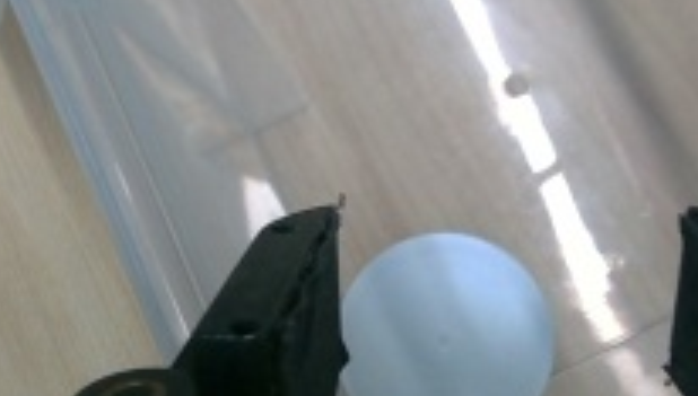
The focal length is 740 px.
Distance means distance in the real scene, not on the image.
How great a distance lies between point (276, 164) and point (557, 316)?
0.08 m

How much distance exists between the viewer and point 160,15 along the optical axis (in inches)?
8.13

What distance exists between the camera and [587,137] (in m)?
0.19

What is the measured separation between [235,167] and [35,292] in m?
0.06

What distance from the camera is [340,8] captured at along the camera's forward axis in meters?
0.20

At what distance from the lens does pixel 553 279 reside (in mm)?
186

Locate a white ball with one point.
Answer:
(448, 340)

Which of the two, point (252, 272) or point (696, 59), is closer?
point (252, 272)

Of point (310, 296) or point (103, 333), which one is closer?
point (310, 296)

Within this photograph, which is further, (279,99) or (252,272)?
(279,99)

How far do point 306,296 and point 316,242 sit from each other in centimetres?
1.2

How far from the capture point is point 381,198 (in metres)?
0.19

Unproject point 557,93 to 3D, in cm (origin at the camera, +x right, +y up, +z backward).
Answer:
(5.5, 2.8, -19.1)

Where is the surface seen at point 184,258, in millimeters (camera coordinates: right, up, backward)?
(-42, -16, -199)

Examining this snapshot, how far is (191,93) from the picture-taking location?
20.3 centimetres

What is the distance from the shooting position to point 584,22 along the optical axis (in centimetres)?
19.2

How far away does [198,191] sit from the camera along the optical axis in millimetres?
200

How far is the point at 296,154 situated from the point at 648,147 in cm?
9.3
